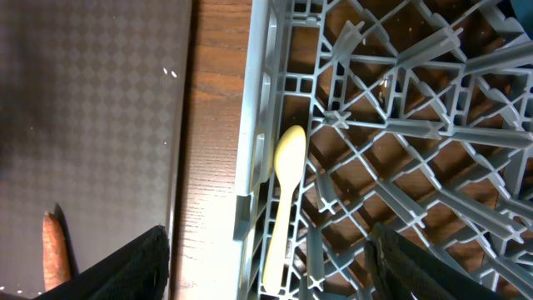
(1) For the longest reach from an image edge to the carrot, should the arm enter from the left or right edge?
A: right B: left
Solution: A: right
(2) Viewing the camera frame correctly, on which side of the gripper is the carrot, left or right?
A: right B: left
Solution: B: left
